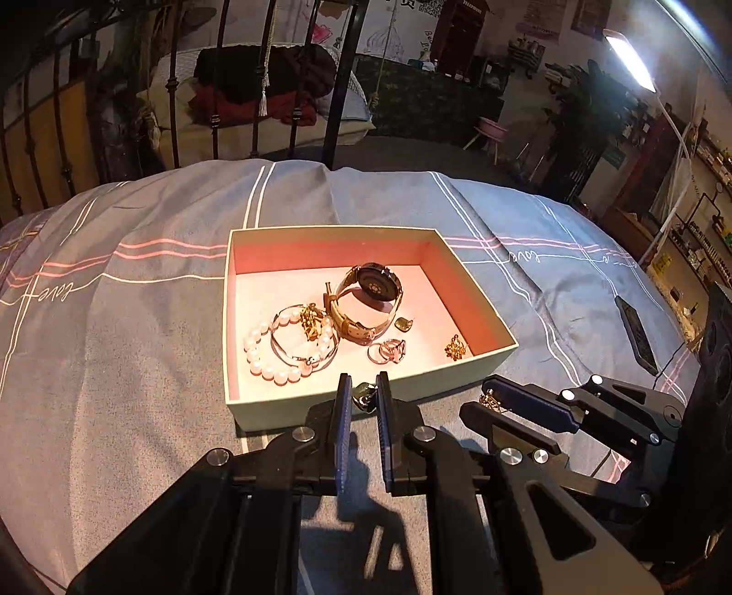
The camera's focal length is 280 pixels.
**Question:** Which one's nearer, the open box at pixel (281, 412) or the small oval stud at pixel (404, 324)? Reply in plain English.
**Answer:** Between the open box at pixel (281, 412) and the small oval stud at pixel (404, 324), the one closer to the camera is the open box.

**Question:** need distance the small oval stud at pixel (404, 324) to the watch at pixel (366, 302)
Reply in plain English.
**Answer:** A straight line from the small oval stud at pixel (404, 324) to the watch at pixel (366, 302) would be 39 mm long.

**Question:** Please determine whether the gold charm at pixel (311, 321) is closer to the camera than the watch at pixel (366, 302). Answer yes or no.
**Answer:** yes

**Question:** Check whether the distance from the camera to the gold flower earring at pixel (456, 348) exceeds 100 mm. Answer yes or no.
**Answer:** yes

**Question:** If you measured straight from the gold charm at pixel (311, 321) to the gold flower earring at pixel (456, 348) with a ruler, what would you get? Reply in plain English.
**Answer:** distance from the gold charm at pixel (311, 321) to the gold flower earring at pixel (456, 348) is roughly 125 mm

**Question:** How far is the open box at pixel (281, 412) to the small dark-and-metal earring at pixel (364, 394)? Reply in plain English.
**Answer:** The real-world distance between the open box at pixel (281, 412) and the small dark-and-metal earring at pixel (364, 394) is approximately 52 mm.

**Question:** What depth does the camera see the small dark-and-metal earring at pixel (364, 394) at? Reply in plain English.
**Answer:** Relative to the camera, the small dark-and-metal earring at pixel (364, 394) sits at a depth of 119 mm.

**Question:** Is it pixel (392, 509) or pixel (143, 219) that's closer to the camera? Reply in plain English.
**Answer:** Pixel (392, 509) and pixel (143, 219) differ in depth, and the closer of them is pixel (392, 509).

